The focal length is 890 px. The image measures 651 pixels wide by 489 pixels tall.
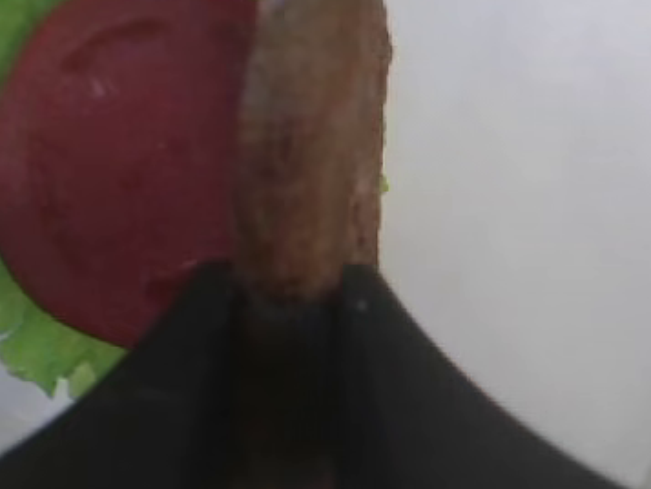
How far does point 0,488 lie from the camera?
67 millimetres

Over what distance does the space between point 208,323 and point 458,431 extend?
3.3 centimetres

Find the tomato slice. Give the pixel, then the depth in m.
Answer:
[112,150], 0.191 m

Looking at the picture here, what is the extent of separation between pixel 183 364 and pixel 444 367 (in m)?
0.026

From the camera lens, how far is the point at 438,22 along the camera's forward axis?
0.219 metres

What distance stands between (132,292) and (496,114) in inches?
3.95

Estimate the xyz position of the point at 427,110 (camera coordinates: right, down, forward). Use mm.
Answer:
(26, -34, 224)

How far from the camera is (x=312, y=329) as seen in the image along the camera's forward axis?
0.367 feet

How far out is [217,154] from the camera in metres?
0.194

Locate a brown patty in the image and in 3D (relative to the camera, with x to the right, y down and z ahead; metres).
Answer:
(314,132), at (-0.001, -0.013, 0.105)

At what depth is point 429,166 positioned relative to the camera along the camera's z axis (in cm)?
22.8

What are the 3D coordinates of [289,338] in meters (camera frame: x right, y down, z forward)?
(-0.005, 0.011, 0.112)

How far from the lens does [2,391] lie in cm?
23.8

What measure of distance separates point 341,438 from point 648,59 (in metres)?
0.156

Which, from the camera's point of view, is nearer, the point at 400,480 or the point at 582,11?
the point at 400,480

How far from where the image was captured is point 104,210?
194mm

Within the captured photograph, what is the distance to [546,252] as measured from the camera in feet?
0.769

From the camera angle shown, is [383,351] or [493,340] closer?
[383,351]
